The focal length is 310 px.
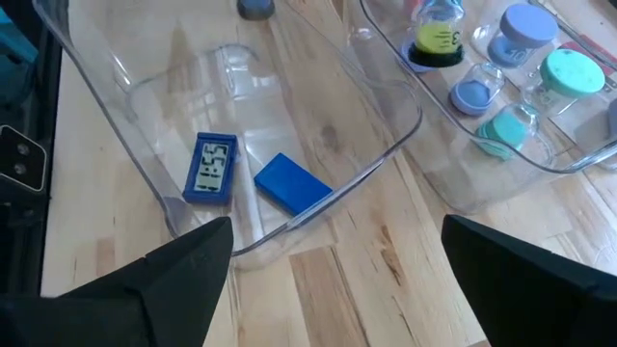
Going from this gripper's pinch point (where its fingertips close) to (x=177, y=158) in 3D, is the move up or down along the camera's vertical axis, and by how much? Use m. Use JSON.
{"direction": "up", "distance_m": 0.033}

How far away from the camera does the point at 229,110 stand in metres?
0.31

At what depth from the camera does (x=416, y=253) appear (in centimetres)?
26.2

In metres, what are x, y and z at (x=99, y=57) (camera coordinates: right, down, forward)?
(-0.229, -0.124, 0.329)

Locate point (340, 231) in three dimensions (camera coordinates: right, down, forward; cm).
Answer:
(2.2, 4.9, 26.5)

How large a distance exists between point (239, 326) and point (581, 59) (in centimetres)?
32.8

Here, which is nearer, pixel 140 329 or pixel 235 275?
pixel 140 329

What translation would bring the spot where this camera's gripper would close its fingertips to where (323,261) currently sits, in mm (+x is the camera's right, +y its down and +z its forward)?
(-4, 52, 143)

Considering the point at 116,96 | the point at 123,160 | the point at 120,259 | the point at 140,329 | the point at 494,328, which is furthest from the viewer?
the point at 116,96

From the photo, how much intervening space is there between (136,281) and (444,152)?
0.30 metres

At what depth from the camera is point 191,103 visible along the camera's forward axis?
0.31m

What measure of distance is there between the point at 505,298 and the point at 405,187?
0.22m

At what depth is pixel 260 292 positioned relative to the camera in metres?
0.24

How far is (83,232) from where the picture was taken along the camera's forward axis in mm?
246

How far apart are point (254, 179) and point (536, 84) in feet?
0.80

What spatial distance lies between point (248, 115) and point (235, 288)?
0.538 feet

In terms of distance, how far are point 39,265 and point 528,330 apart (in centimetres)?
30.6

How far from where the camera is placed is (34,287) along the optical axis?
22.5 centimetres

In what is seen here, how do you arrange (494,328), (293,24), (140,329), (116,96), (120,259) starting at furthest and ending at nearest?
(293,24) > (116,96) > (120,259) > (494,328) > (140,329)

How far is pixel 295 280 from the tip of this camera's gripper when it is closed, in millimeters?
152

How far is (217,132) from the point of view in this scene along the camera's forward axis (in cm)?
29.9

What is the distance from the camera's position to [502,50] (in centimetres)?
26.8

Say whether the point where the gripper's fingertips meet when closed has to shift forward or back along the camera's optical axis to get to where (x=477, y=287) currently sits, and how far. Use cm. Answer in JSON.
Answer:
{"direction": "back", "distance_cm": 2.1}

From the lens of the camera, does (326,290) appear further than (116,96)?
No

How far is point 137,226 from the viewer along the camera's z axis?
0.828 feet

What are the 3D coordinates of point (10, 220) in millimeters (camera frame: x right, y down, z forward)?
(-239, 36, 241)

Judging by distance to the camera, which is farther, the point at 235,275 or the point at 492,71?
the point at 492,71
